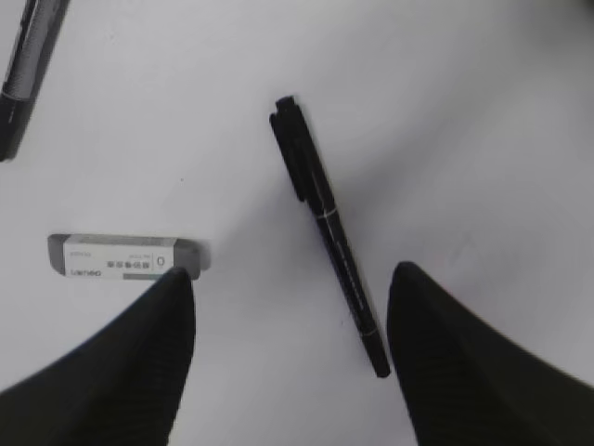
forward distance from the fingertips along the gripper's axis to the black pen at pixel 295,143 (meters) = 0.071
lateral correction for the eraser at pixel 124,257 = left
the eraser at pixel 124,257 camera distance (meters) = 0.190
Cam-frame fingertip up/down to face the black pen at pixel 295,143 = up
